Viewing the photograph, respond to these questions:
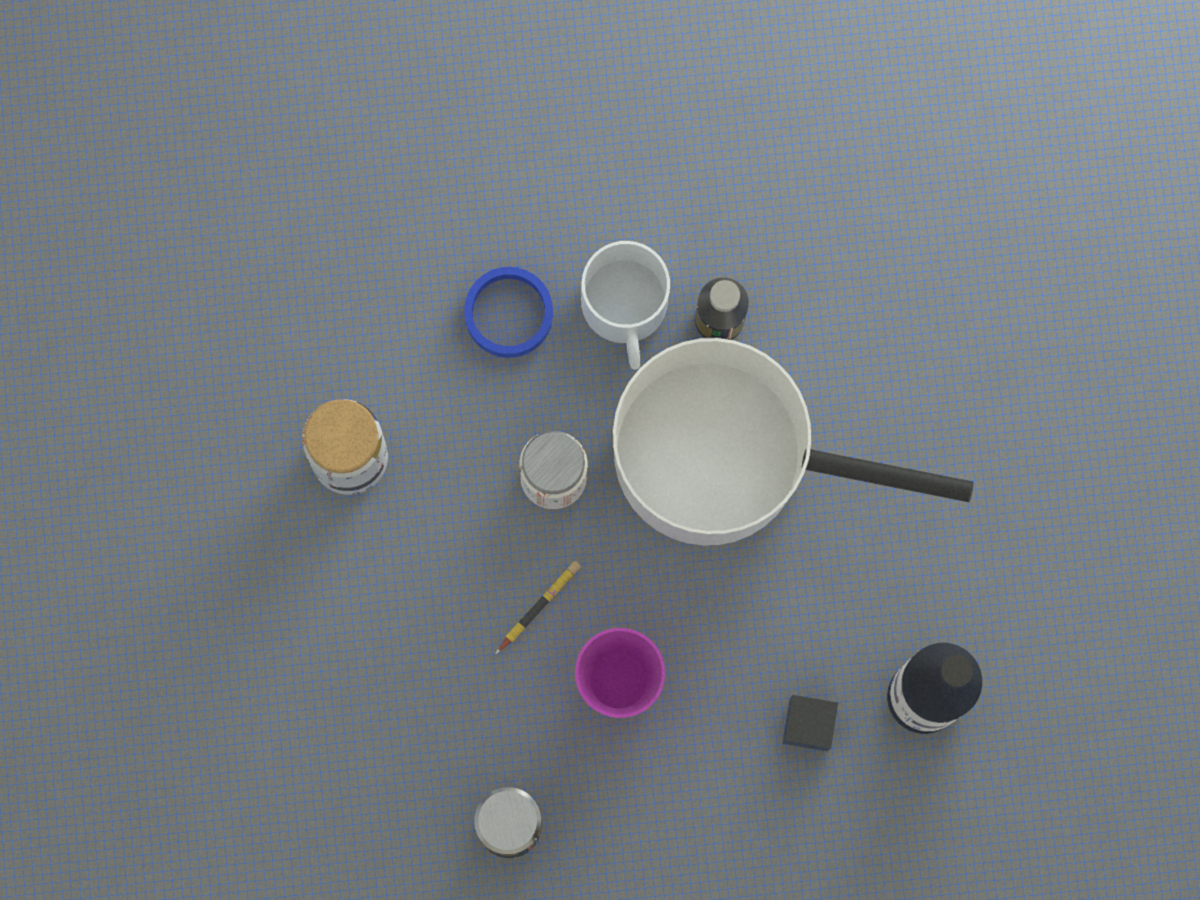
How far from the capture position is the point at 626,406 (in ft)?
11.615

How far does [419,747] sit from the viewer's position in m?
3.526

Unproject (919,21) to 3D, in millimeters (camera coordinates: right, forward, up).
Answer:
(339, 3651, 455)

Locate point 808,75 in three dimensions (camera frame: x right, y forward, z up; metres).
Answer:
(0.221, 3.640, 0.397)

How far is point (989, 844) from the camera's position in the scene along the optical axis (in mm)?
3517

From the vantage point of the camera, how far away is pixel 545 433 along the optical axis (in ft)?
11.384

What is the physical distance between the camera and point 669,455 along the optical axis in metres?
3.571

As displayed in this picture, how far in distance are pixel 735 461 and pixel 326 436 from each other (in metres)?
0.439

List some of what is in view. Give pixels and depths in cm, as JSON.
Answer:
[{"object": "bottle", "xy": [934, 688], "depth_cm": 330.8}]

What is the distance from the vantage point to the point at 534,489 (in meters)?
3.479

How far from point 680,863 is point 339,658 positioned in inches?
16.08

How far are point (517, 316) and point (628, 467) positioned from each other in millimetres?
198

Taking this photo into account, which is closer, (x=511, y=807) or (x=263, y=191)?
(x=511, y=807)

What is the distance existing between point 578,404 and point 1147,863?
75.2cm

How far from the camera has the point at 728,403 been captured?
3.580m

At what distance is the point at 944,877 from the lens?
11.520ft
